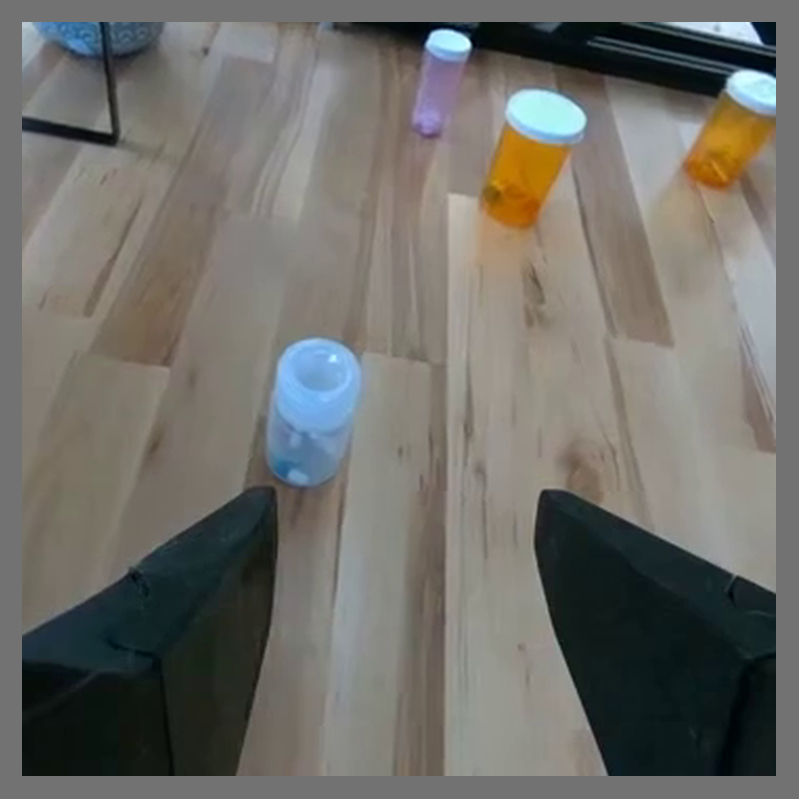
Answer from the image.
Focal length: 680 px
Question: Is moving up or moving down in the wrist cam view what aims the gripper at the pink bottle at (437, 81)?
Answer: It's up.

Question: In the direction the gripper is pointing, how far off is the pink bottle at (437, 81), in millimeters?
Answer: About 394 mm.

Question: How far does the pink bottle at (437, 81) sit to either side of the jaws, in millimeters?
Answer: Just about 41 mm right.

